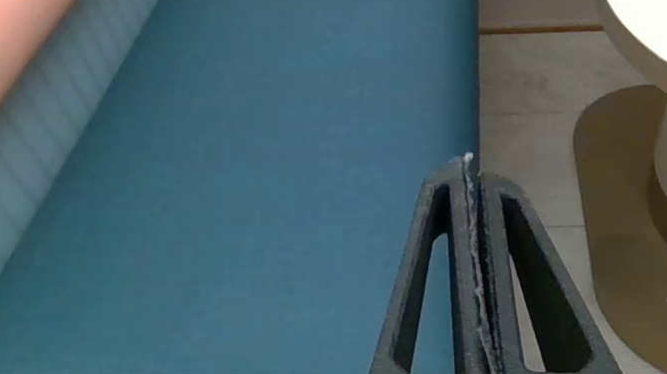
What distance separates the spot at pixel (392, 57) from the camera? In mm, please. approximately 855 mm
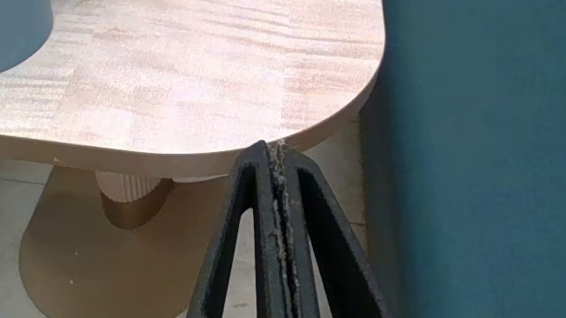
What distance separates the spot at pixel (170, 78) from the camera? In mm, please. approximately 350 mm
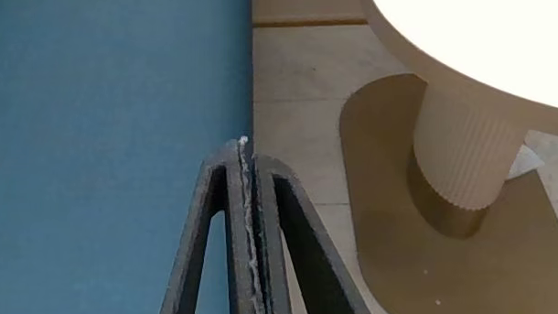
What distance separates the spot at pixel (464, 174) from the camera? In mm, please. approximately 1094 mm
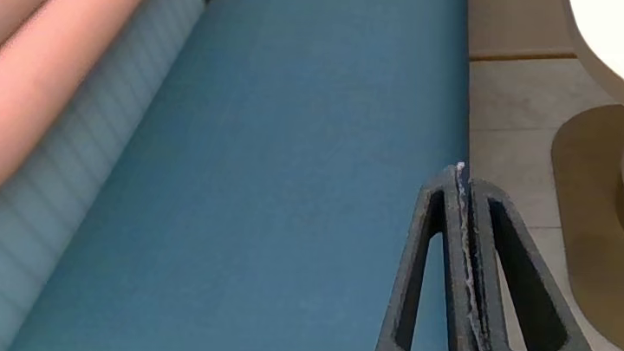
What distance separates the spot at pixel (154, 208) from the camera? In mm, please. approximately 762 mm
